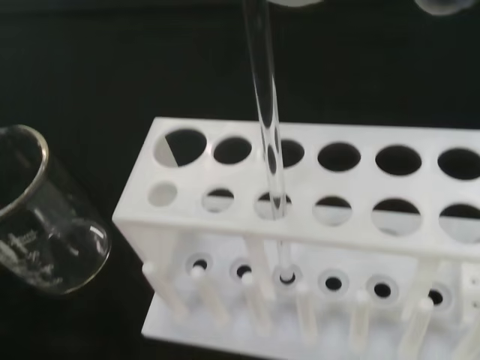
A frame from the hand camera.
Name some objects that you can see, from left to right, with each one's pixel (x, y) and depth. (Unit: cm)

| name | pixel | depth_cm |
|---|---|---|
| clear glass beaker | [52, 238] | 27.3 |
| white test tube rack | [361, 262] | 28.6 |

